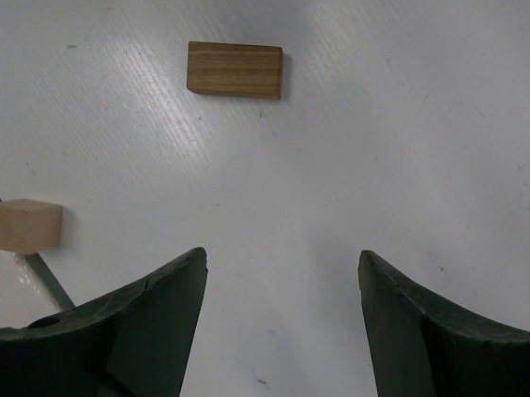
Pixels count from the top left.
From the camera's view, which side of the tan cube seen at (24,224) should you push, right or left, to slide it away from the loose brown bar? right
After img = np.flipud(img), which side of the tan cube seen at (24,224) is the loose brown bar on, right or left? right
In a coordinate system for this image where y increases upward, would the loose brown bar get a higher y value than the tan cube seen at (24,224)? yes
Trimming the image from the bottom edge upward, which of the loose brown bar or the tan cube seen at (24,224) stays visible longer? the loose brown bar
